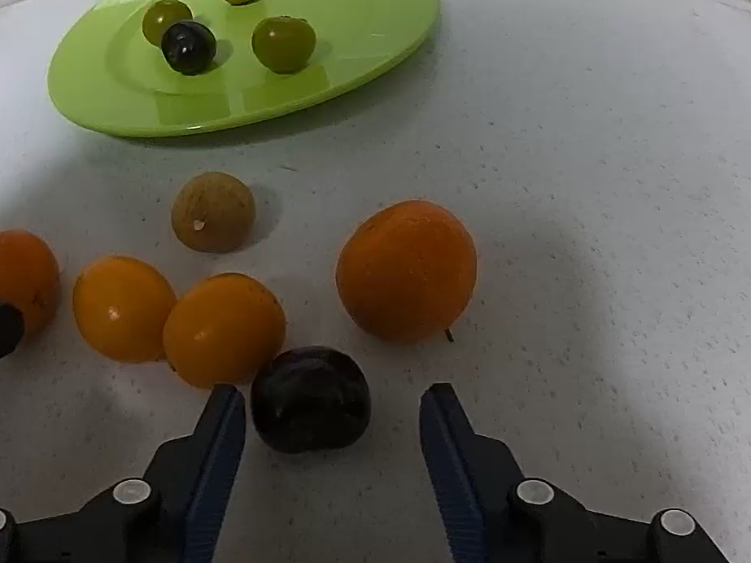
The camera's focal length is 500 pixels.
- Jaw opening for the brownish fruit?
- About 3 centimeters
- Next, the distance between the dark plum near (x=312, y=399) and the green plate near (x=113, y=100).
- About 18 centimeters
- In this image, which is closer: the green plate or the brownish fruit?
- The brownish fruit
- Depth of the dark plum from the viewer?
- About 12 centimeters
